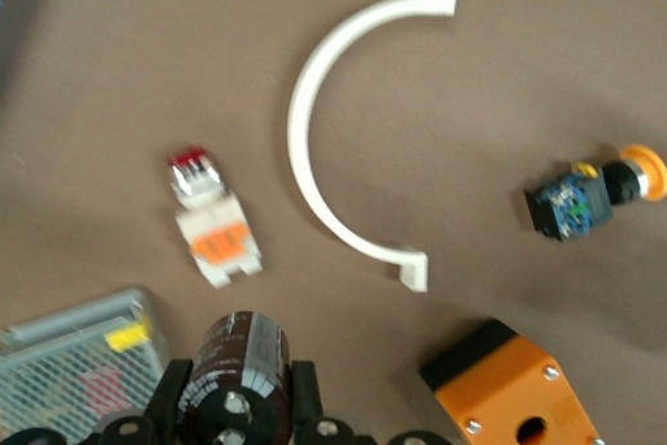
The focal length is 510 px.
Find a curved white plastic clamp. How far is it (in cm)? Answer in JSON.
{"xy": [437, 3], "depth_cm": 28.7}
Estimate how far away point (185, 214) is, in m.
0.30
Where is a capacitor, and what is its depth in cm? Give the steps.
Pixel: (234, 406)
Endpoints: (182, 394), (288, 390)
Span in pixels = sqrt((288 - 182)^2 + (394 - 390)^2) = 106 px
Physical span ≈ 2.8 cm
Distance from the camera = focal length * physical span / span in pixels = 510 * 2.8 / 106 = 13.5 cm
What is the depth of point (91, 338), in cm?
28.7
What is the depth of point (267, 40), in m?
0.30
